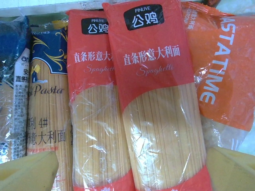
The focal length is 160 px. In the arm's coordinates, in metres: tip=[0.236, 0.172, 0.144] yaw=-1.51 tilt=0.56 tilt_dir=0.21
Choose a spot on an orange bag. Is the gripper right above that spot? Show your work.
Orange bag: pixel (223, 71)
Where the gripper would land: (138, 137)
Gap right in the image ~ 0.095 m
Gap up in the image ~ 0.068 m
Image right, in the arm's axes = (cos(yaw), sin(yaw)) = (cos(-1.51), sin(-1.51)) = (0.061, -0.998)
Image up, in the arm's axes = (-sin(yaw), cos(yaw)) = (0.998, 0.061)
Move = gap right * image right + gap up * image up = 0.095 * (0.061, -0.998) + 0.068 * (0.998, 0.061) = (0.074, -0.091) m
Target = tip + move = (0.236, 0.172) + (0.074, -0.091) = (0.310, 0.081) m
Length of the move = sqrt(0.074**2 + (-0.091)**2) = 0.117 m
Lined up (within 0.02 m)? 0.117 >= 0.02, so no
